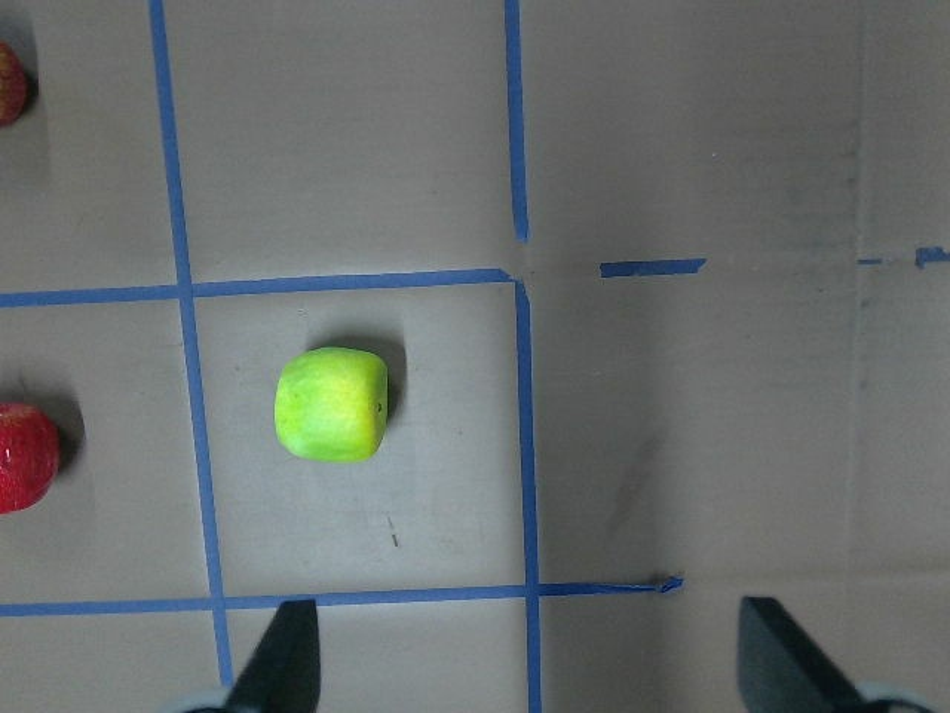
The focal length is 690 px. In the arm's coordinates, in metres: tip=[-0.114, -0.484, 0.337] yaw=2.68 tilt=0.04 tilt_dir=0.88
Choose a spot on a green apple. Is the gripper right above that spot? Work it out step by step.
Green apple: pixel (333, 404)
Where the gripper would land: (500, 371)
Offset right in the picture ~ -0.107 m
Offset up in the picture ~ -0.010 m
Picture right, in the arm's axes = (cos(yaw), sin(yaw)) = (cos(2.68), sin(2.68)) = (-0.895, 0.445)
Picture up, in the arm's axes = (-sin(yaw), cos(yaw)) = (-0.445, -0.895)
Move = offset right * picture right + offset up * picture up = -0.107 * (-0.895, 0.445) + (-0.010) * (-0.445, -0.895) = (0.100, -0.039) m
Target = tip + move = (-0.114, -0.484) + (0.100, -0.039) = (-0.014, -0.523) m
Length of the move = sqrt(0.100**2 + (-0.039)**2) = 0.107 m
Lined up (within 0.02 m)? 0.107 >= 0.02, so no
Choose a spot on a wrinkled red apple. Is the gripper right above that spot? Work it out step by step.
Wrinkled red apple: pixel (23, 458)
Where the gripper would land: (500, 371)
Offset right in the picture ~ -0.321 m
Offset up in the picture ~ -0.049 m
Picture right, in the arm's axes = (cos(yaw), sin(yaw)) = (cos(2.68), sin(2.68)) = (-0.895, 0.445)
Picture up, in the arm's axes = (-sin(yaw), cos(yaw)) = (-0.445, -0.895)
Move = offset right * picture right + offset up * picture up = -0.321 * (-0.895, 0.445) + (-0.049) * (-0.445, -0.895) = (0.309, -0.099) m
Target = tip + move = (-0.114, -0.484) + (0.309, -0.099) = (0.195, -0.583) m
Length of the move = sqrt(0.309**2 + (-0.099)**2) = 0.324 m
Lined up (within 0.02 m)? 0.324 >= 0.02, so no
